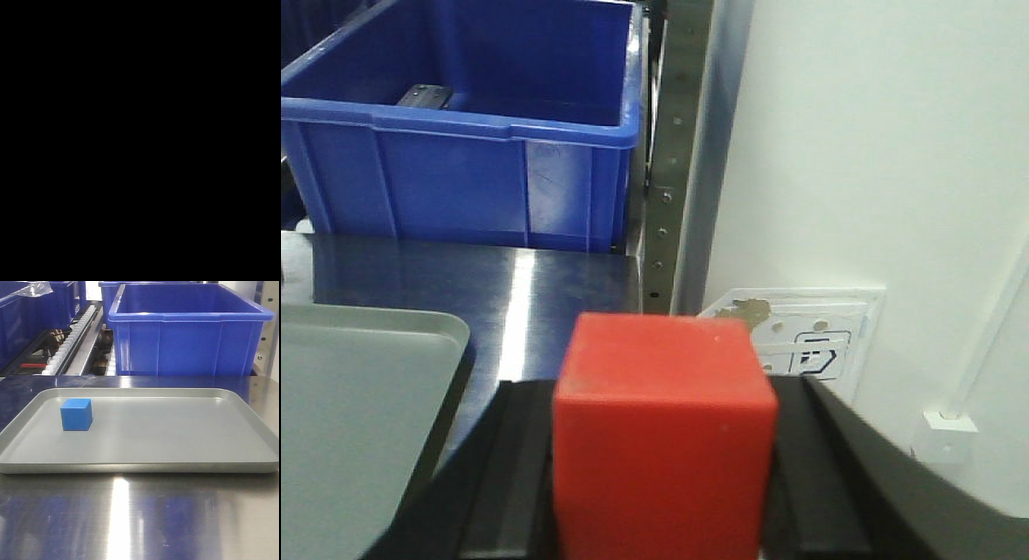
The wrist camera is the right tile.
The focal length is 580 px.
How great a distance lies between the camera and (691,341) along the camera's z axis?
0.108m

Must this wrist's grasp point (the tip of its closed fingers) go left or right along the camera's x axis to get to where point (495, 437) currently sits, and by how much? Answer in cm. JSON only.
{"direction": "left", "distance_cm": 2.6}

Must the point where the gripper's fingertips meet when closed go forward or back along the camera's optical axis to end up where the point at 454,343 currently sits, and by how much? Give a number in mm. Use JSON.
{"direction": "forward", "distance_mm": 333}

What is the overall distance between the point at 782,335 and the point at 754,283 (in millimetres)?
110

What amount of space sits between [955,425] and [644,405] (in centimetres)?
113.4

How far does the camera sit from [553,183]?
1.887 feet

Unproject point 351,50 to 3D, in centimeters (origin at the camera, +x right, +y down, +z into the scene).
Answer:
(-34.4, -23.8, 66.7)

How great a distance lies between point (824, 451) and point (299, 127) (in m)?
0.585

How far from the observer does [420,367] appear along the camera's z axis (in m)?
0.430

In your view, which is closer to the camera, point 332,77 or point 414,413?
point 414,413

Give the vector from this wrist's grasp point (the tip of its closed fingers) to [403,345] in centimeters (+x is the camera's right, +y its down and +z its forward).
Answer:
(-19.2, 3.6, 32.8)

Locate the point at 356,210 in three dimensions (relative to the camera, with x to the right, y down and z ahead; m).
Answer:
(-0.303, -0.050, 0.595)

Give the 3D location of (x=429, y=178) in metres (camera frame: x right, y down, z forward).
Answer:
(-0.220, -0.079, 0.572)

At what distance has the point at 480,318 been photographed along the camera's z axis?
0.496 m

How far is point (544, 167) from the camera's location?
22.18 inches

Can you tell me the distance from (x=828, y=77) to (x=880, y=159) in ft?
0.459

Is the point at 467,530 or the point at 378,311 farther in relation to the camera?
the point at 378,311

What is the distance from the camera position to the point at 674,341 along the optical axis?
107 mm

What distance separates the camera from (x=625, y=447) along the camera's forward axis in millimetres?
89

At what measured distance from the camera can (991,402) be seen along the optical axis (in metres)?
1.039

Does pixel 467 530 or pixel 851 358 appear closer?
pixel 467 530

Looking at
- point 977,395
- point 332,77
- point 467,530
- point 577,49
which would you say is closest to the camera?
point 467,530

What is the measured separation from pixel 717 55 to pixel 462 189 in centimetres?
41.9

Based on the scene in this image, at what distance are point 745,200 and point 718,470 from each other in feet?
2.451

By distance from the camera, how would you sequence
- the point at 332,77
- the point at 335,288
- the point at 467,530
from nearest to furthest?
1. the point at 467,530
2. the point at 335,288
3. the point at 332,77

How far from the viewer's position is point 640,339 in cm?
10.7

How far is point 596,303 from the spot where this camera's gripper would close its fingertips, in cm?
41.3
